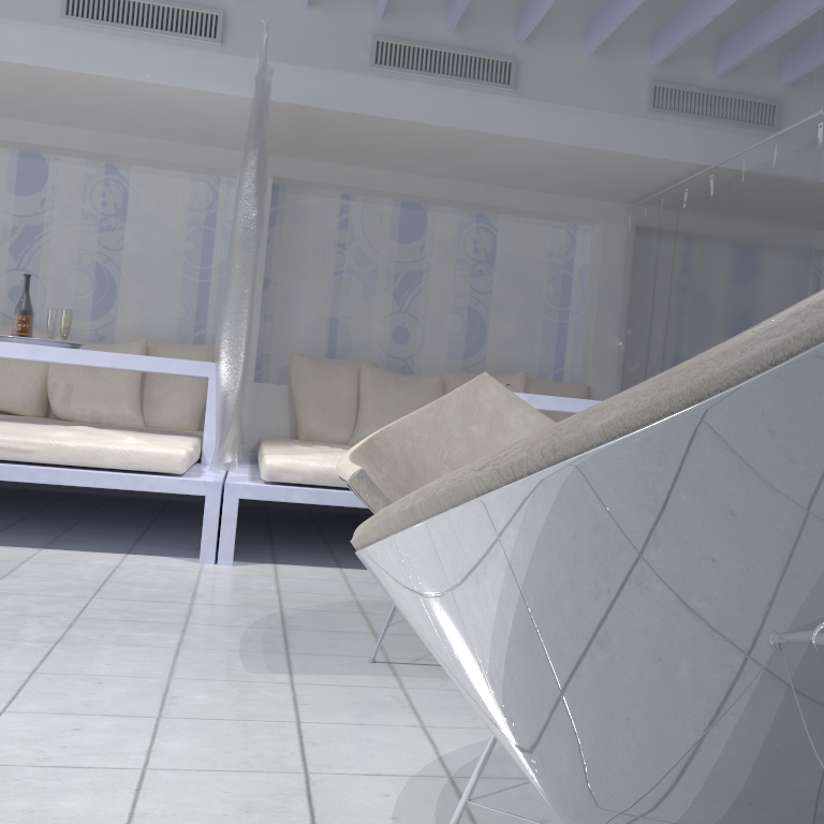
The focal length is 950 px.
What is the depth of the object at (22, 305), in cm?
426.6
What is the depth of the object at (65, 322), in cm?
425.8
